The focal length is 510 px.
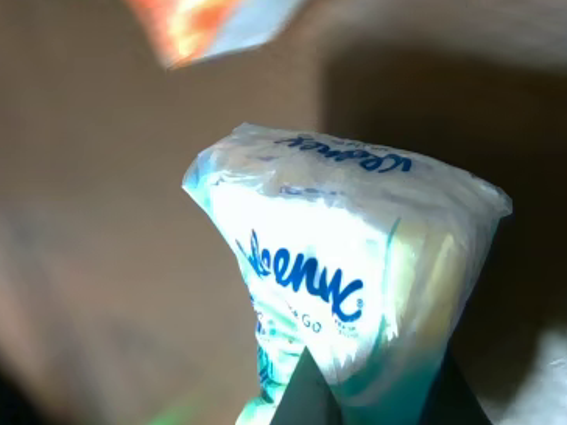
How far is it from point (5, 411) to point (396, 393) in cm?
40.2

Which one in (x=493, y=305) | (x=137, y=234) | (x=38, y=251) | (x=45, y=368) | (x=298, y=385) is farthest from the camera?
(x=45, y=368)

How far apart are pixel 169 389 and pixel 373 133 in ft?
0.526

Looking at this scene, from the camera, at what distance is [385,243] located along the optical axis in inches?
2.65

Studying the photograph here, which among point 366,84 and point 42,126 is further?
point 42,126

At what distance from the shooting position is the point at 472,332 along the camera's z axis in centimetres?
10.2

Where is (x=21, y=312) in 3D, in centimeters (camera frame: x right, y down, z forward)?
(-15.2, 5.8, 32.7)

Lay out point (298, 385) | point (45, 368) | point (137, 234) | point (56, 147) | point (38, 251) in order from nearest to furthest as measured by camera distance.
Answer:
point (298, 385)
point (137, 234)
point (56, 147)
point (38, 251)
point (45, 368)

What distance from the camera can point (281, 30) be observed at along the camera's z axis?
11.0 centimetres

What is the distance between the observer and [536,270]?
0.285ft

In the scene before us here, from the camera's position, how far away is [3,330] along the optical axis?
1.206ft

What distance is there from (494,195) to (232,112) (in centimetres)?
7.4

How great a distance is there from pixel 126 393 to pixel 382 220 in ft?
0.719

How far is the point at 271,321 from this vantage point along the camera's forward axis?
92 mm

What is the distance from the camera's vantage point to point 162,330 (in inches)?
8.01

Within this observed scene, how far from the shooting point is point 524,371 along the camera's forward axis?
9.6 centimetres

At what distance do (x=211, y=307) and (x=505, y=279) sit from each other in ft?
0.344

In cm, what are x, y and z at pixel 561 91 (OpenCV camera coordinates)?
(4.4, -1.9, 7.3)

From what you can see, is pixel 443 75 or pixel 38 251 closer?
pixel 443 75

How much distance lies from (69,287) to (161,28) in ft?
0.633

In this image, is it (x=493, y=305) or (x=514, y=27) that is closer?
(x=514, y=27)

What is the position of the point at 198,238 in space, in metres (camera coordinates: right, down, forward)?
(-0.025, 0.008, 0.163)

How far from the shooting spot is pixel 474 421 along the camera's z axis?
0.196ft
